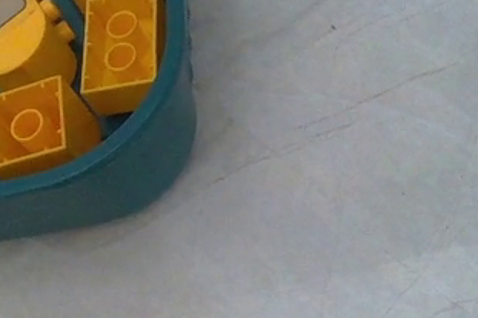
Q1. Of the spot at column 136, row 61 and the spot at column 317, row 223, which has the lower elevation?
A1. the spot at column 317, row 223

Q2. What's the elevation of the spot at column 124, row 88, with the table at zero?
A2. 25 millimeters

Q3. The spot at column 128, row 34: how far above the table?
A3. 25 millimeters

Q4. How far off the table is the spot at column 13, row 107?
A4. 41 millimeters

